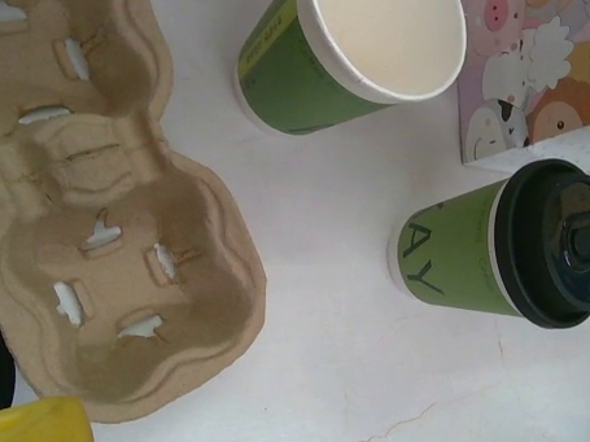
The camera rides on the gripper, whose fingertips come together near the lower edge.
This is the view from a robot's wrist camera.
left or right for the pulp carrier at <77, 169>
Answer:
left
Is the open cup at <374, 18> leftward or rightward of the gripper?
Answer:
right
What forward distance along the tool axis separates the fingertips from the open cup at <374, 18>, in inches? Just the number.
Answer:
9.1
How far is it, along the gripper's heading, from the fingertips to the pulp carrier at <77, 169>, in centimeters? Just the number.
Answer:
12.2
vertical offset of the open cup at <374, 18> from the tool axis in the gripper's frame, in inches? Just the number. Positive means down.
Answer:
-2.2
